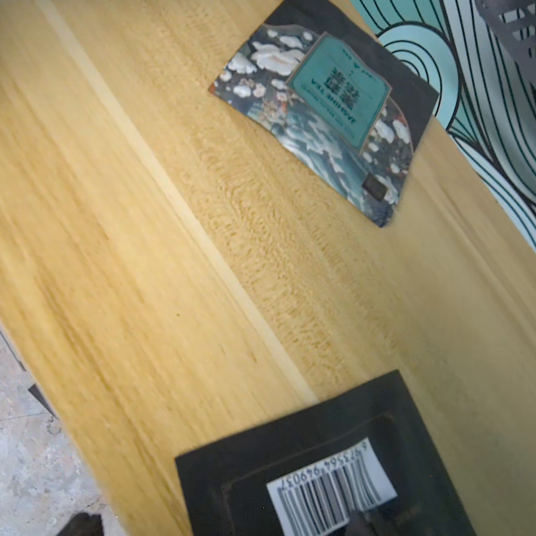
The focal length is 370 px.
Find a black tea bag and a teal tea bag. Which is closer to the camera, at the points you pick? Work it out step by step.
Black tea bag: at (256, 510), depth ≈ 9.3 cm
Teal tea bag: at (325, 104), depth ≈ 14.7 cm
Compare the depths: 9.3 < 14.7
Closer: black tea bag
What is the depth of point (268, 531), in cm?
9.2
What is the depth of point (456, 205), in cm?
15.9
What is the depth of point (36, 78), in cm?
11.0
